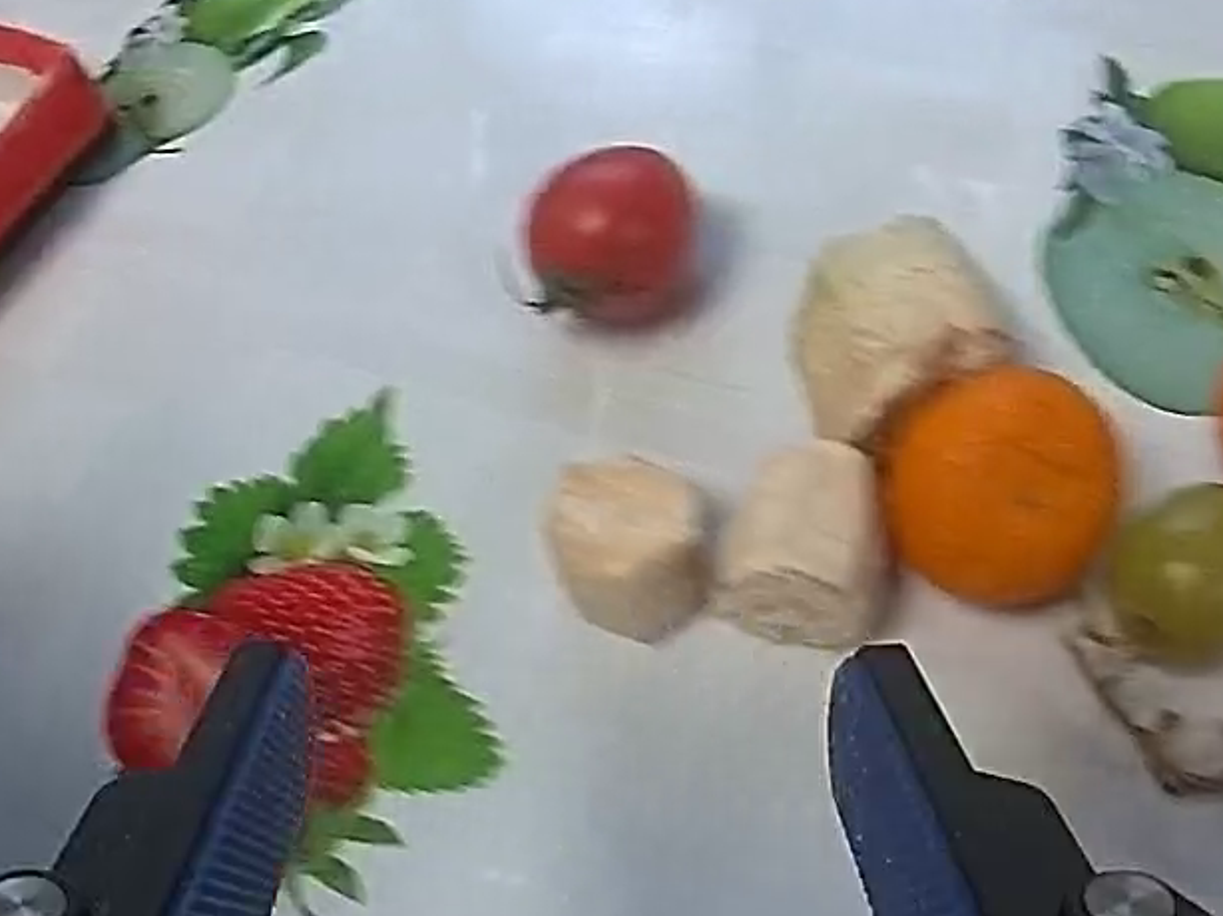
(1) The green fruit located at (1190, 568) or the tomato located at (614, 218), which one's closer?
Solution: green fruit
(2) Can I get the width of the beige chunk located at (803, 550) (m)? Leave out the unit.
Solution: 0.023
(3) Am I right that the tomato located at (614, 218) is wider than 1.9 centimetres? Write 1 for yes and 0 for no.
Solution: 1
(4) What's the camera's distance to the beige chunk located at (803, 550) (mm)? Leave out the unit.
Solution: 169
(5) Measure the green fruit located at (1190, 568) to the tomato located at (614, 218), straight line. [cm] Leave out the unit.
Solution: 11.3
